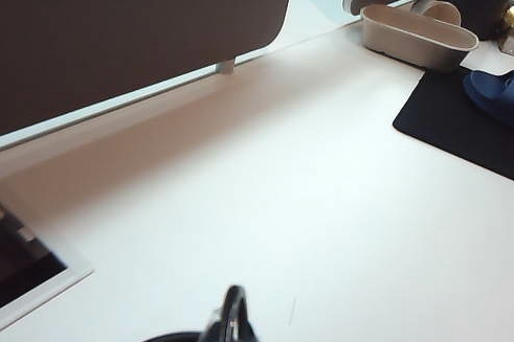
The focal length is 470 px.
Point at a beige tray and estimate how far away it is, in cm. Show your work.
Location: (424, 41)
Edges: (362, 22), (466, 54)
Apparent size = √((466 − 362)² + (54 − 22)²) = 109 px
Physical size ≈ 16.6 cm
Depth = focal length × physical size ÷ apparent size = 470 × 16.6 ÷ 109 = 71.6 cm
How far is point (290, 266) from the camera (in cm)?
37.2
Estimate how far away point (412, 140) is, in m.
0.572
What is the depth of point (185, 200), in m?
0.408
